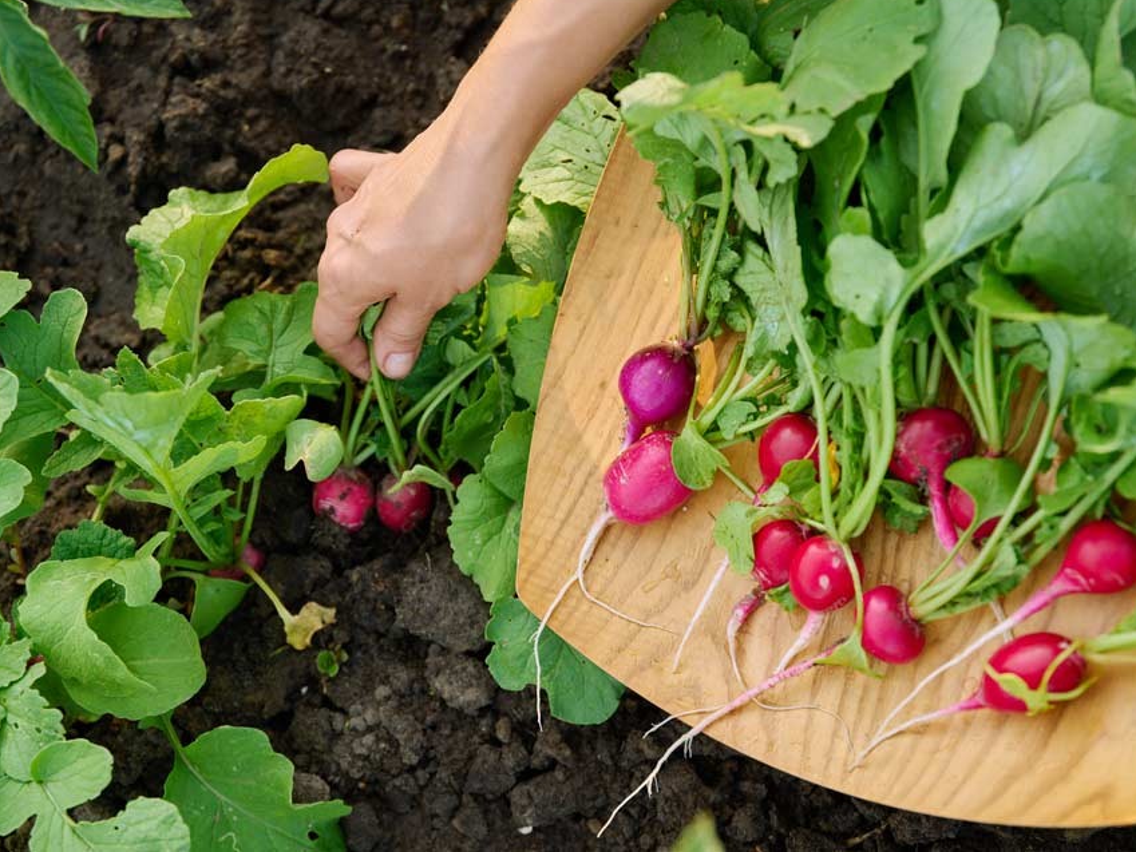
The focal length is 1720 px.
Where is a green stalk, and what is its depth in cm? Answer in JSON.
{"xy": [1000, 528], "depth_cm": 56.6}
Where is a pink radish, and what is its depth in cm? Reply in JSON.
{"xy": [626, 503], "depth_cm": 63.0}
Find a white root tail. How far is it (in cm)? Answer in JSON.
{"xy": [705, 725], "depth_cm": 62.4}
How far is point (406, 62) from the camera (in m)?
0.81
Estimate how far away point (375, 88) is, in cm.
80.6
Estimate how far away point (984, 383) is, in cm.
57.2
